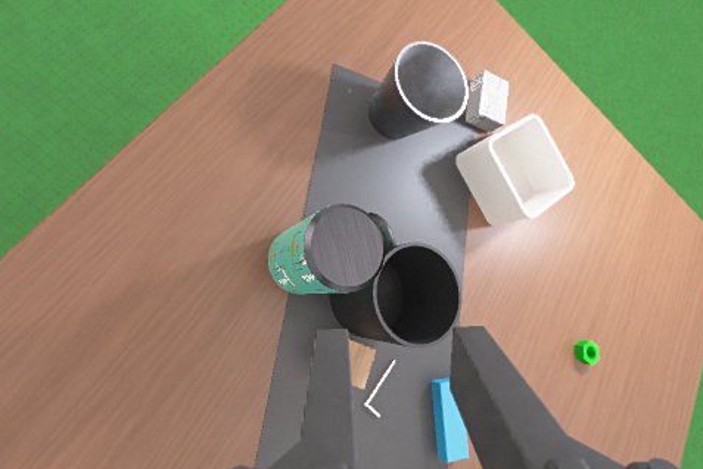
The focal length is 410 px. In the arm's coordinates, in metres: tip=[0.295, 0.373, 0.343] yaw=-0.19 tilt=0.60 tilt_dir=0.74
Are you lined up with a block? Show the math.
Block: pixel (448, 424)
Going straight down, the gripper lands at: (239, 317)
Offset right in the picture ≈ 0.210 m
Offset up in the picture ≈ -0.114 m
Picture right, in the arm's axes = (cos(yaw), sin(yaw)) = (cos(-0.19), sin(-0.19)) = (0.982, -0.189)
Picture up, in the arm's axes = (-sin(yaw), cos(yaw)) = (0.189, 0.982)
Move = offset right × picture right + offset up × picture up = 0.210 × (0.982, -0.189) + (-0.114) × (0.189, 0.982) = (0.185, -0.152) m
Goal = tip + move = (0.295, 0.373) + (0.185, -0.152) = (0.480, 0.221) m
Length of the move = √(0.185² + (-0.152)²) = 0.239 m
Lined up (within 0.02 m)? 0.239 ≥ 0.02, so no
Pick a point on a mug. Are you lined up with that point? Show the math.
Mug: pixel (404, 297)
Going straight down, the gripper lands at: (239, 317)
Offset right in the picture ≈ 0.173 m
Offset up in the picture ≈ 0.014 m
Picture right, in the arm's axes = (cos(yaw), sin(yaw)) = (cos(-0.19), sin(-0.19)) = (0.982, -0.189)
Picture up, in the arm's axes = (-sin(yaw), cos(yaw)) = (0.189, 0.982)
Move = offset right × picture right + offset up × picture up = 0.173 × (0.982, -0.189) + 0.014 × (0.189, 0.982) = (0.173, -0.019) m
Goal = tip + move = (0.295, 0.373) + (0.173, -0.019) = (0.468, 0.354) m
Length of the move = √(0.173² + (-0.019)²) = 0.174 m
Lined up (within 0.02 m)? 0.174 ≥ 0.02, so no
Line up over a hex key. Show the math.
Hex key: pixel (375, 390)
Going straight down, the gripper lands at: (239, 317)
Offset right in the picture ≈ 0.135 m
Offset up in the picture ≈ -0.077 m
Picture right, in the arm's axes = (cos(yaw), sin(yaw)) = (cos(-0.19), sin(-0.19)) = (0.982, -0.189)
Picture up, in the arm's axes = (-sin(yaw), cos(yaw)) = (0.189, 0.982)
Move = offset right × picture right + offset up × picture up = 0.135 × (0.982, -0.189) + (-0.077) × (0.189, 0.982) = (0.118, -0.101) m
Goal = tip + move = (0.295, 0.373) + (0.118, -0.101) = (0.413, 0.272) m
Length of the move = √(0.118² + (-0.101)²) = 0.155 m
Lined up before the move (within 0.02 m)? 0.155 ≥ 0.02, so no
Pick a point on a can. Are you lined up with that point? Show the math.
Can: pixel (329, 252)
Going straight down, the gripper lands at: (239, 317)
Offset right in the picture ≈ 0.043 m
Offset up in the picture ≈ 0.048 m
Picture right, in the arm's axes = (cos(yaw), sin(yaw)) = (cos(-0.19), sin(-0.19)) = (0.982, -0.189)
Picture up, in the arm's axes = (-sin(yaw), cos(yaw)) = (0.189, 0.982)
Move = offset right × picture right + offset up × picture up = 0.043 × (0.982, -0.189) + 0.048 × (0.189, 0.982) = (0.051, 0.039) m
Goal = tip + move = (0.295, 0.373) + (0.051, 0.039) = (0.346, 0.412) m
Length of the move = √(0.051² + 0.039²) = 0.064 m
Lined up (within 0.02 m)? 0.064 ≥ 0.02, so no
